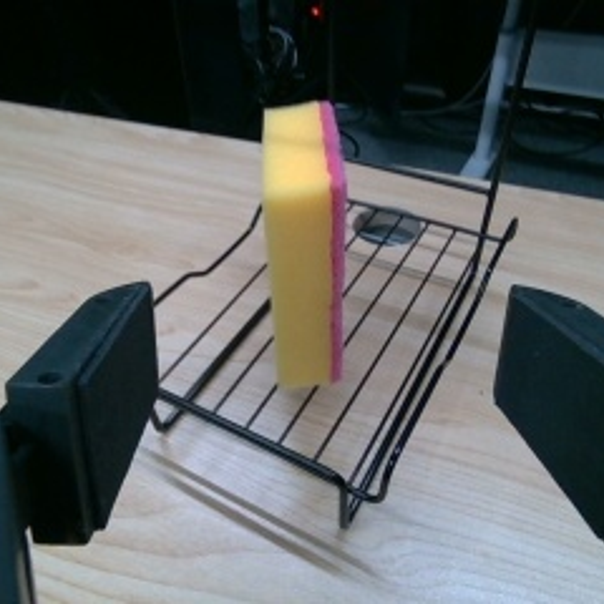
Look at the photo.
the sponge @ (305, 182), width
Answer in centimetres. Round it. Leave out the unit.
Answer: 3
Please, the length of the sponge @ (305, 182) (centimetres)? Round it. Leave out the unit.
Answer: 13
